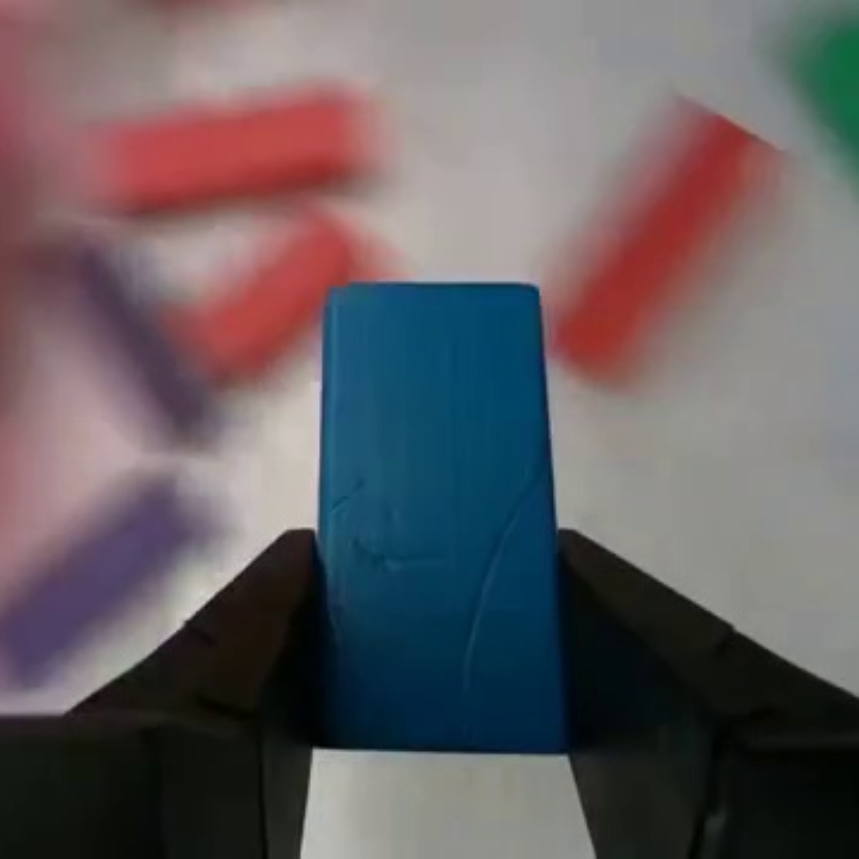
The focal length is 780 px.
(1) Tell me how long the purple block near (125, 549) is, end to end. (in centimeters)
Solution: 6.9cm.
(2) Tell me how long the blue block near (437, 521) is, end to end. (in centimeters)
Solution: 5.7cm.
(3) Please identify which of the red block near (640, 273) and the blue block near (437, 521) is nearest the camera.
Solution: The blue block.
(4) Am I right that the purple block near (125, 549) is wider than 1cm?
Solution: Yep.
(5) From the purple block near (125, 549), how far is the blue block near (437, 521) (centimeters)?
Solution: 15.1cm.
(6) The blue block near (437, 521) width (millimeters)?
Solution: 28mm.
